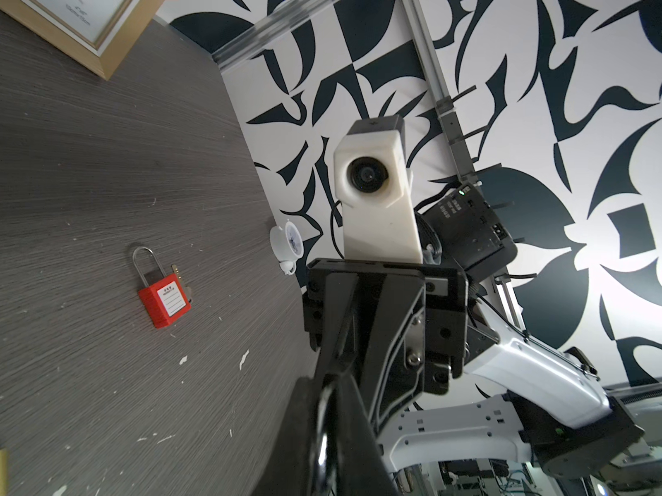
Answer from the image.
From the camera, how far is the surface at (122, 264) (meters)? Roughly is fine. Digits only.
0.29
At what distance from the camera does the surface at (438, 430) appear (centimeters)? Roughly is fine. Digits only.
40
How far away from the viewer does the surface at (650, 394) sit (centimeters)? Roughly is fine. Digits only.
62
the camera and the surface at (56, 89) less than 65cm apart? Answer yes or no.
Yes
